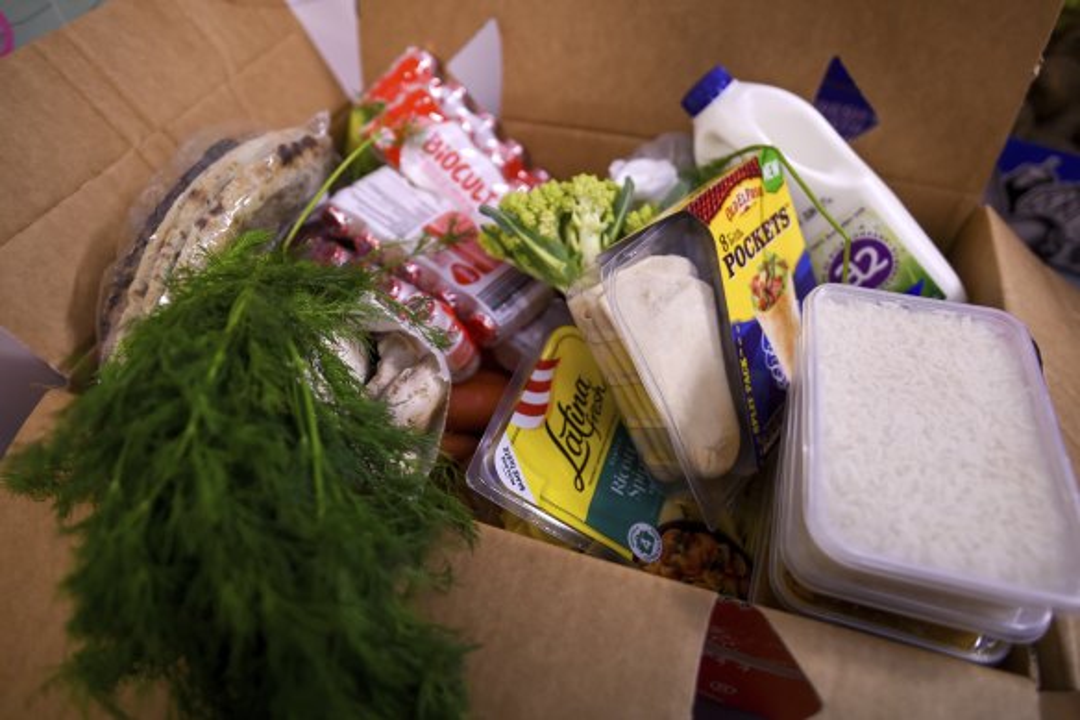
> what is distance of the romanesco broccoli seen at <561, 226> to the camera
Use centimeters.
47.7
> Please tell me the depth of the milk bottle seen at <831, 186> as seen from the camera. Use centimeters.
49.6
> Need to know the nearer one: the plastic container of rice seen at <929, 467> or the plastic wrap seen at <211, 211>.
plastic container of rice
